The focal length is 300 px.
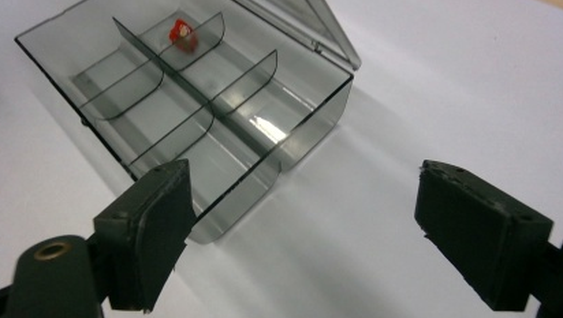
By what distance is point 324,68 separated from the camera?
0.184 m

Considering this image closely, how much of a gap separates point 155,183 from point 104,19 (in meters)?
0.212

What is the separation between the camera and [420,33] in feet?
0.780

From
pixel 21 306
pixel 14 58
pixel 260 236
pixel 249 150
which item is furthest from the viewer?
pixel 14 58

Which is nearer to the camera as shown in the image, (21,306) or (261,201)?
(21,306)

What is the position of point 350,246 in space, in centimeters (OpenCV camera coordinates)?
(3.9, 5.0, 16.9)

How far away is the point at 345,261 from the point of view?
0.542 ft

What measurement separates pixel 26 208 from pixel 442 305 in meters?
0.251

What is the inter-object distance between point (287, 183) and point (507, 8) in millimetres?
236

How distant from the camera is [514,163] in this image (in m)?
0.186

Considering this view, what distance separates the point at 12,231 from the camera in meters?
0.180

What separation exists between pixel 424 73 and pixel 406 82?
0.67 inches

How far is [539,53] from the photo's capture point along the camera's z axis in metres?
0.221

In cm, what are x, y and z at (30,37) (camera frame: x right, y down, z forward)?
(-16.8, -8.1, 19.6)

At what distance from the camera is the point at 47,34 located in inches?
7.97

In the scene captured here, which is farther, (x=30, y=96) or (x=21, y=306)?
(x=30, y=96)

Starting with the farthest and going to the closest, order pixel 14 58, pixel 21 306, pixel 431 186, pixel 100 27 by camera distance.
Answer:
pixel 14 58 > pixel 100 27 > pixel 431 186 > pixel 21 306

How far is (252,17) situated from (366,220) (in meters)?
0.161

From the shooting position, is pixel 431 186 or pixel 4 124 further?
pixel 4 124

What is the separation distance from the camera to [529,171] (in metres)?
0.183

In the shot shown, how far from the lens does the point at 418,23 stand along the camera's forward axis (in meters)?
0.242

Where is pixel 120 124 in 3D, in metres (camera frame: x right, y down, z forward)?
(-0.115, -0.024, 0.211)
